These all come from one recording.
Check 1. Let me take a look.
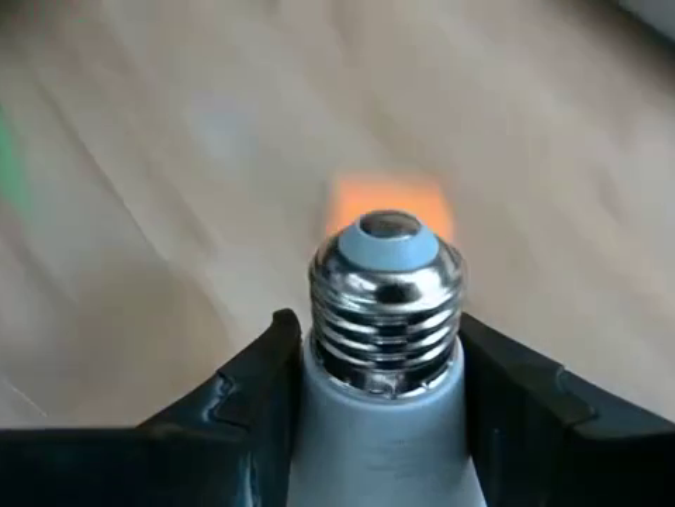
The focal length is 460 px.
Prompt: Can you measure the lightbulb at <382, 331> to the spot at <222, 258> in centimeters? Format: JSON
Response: {"estimate_cm": 30}

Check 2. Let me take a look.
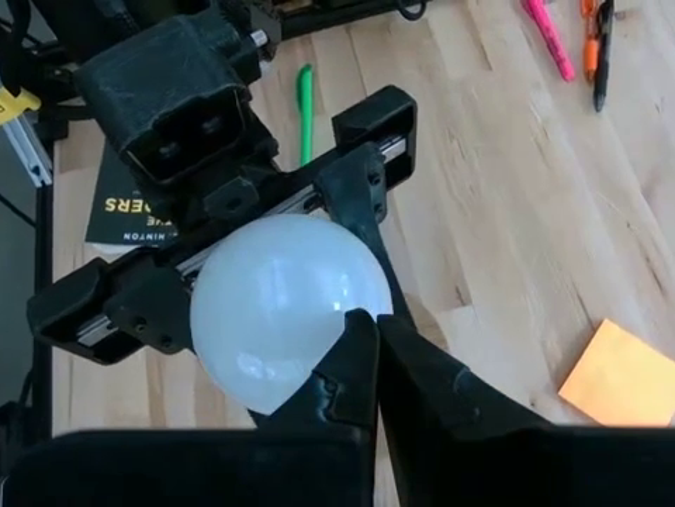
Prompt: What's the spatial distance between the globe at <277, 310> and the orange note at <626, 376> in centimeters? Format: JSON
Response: {"estimate_cm": 36}

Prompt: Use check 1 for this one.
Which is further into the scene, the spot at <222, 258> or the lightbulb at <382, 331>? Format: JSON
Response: {"estimate": "spot at <222, 258>"}

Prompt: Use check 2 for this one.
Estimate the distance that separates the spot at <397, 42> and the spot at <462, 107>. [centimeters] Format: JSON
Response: {"estimate_cm": 11}

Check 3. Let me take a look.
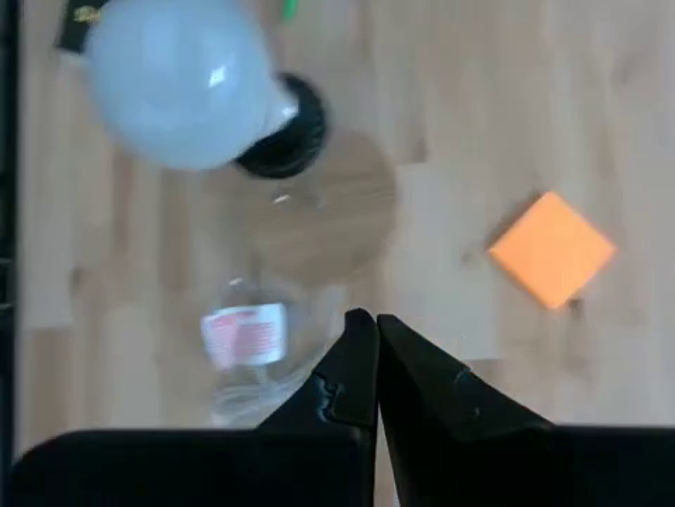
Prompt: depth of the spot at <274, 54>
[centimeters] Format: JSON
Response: {"estimate_cm": 44}

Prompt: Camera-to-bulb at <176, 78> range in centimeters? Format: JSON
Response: {"estimate_cm": 13}

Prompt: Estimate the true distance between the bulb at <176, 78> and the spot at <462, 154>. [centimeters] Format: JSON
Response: {"estimate_cm": 33}

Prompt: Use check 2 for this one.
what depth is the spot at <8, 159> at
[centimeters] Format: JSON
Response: {"estimate_cm": 151}

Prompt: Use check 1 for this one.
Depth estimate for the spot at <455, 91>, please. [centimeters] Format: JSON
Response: {"estimate_cm": 35}

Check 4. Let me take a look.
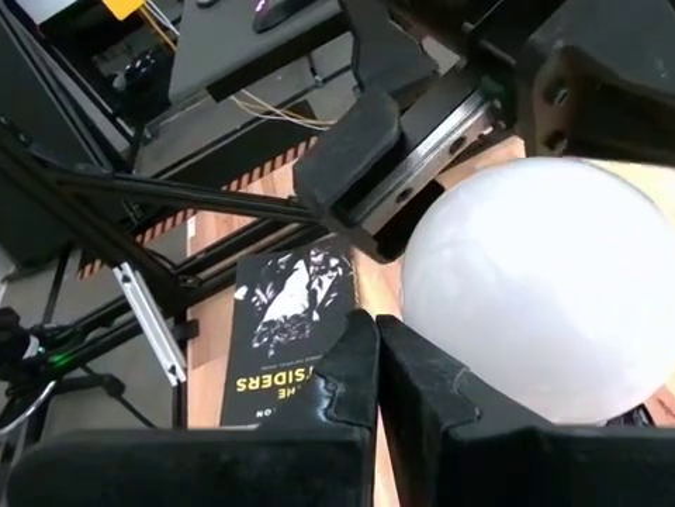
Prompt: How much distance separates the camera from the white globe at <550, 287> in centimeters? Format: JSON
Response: {"estimate_cm": 10}

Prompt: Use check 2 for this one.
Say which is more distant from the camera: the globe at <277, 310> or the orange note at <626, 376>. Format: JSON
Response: {"estimate": "orange note"}

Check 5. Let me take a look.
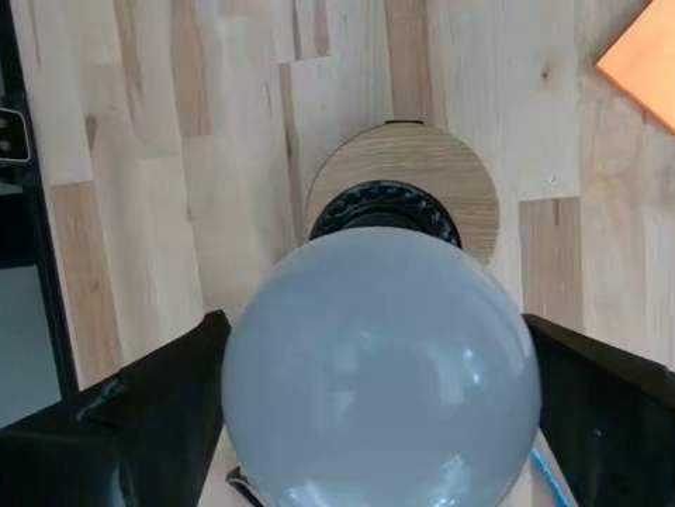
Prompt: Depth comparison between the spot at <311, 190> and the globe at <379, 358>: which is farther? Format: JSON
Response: {"estimate": "spot at <311, 190>"}

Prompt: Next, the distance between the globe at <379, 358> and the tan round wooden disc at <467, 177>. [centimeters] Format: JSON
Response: {"estimate_cm": 26}

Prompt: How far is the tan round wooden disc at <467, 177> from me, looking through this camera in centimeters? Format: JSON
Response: {"estimate_cm": 32}

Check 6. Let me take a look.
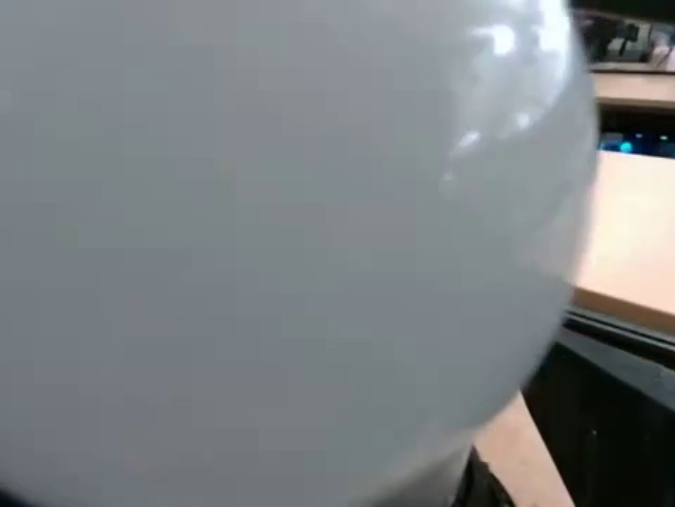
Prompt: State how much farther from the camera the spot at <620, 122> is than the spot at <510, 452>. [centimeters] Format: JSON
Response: {"estimate_cm": 227}

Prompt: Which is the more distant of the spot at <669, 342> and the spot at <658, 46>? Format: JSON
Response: {"estimate": "spot at <658, 46>"}

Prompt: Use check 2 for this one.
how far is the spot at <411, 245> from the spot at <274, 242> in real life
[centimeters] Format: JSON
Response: {"estimate_cm": 31}

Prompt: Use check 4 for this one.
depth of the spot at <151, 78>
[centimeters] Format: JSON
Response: {"estimate_cm": 299}

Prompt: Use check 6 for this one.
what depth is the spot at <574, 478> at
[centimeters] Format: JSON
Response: {"estimate_cm": 8}

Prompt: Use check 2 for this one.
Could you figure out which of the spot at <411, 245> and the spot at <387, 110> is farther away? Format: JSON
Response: {"estimate": "spot at <411, 245>"}

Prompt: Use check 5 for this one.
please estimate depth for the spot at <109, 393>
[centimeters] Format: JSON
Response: {"estimate_cm": 7}

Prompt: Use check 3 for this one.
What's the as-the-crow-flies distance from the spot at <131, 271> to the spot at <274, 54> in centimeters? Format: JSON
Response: {"estimate_cm": 25}

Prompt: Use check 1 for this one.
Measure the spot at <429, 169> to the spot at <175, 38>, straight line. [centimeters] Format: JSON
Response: {"estimate_cm": 27}

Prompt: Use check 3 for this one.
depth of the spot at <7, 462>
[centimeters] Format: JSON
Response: {"estimate_cm": 42}

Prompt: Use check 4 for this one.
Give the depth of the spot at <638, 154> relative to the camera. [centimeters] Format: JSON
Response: {"estimate_cm": 12}

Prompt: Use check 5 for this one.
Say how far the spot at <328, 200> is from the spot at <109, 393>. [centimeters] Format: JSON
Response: {"estimate_cm": 27}

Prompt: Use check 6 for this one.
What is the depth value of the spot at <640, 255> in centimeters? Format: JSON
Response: {"estimate_cm": 65}

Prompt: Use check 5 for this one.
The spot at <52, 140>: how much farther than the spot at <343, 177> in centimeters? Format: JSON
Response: {"estimate_cm": 7}

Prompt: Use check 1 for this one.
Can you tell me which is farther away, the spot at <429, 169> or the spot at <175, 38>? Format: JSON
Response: {"estimate": "spot at <175, 38>"}

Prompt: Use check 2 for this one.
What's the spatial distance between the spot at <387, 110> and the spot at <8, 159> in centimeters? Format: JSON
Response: {"estimate_cm": 175}

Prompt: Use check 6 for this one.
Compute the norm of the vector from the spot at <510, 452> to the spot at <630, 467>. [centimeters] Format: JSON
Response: {"estimate_cm": 31}

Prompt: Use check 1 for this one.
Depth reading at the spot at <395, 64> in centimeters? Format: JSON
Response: {"estimate_cm": 37}

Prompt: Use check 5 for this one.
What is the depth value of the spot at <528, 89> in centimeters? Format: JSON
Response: {"estimate_cm": 33}

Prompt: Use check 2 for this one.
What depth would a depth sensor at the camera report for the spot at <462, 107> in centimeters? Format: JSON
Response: {"estimate_cm": 46}

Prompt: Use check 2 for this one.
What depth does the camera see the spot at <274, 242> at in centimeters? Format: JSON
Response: {"estimate_cm": 12}

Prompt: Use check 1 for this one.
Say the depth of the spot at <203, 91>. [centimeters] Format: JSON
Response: {"estimate_cm": 40}

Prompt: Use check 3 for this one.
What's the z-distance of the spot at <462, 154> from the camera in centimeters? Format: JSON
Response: {"estimate_cm": 42}

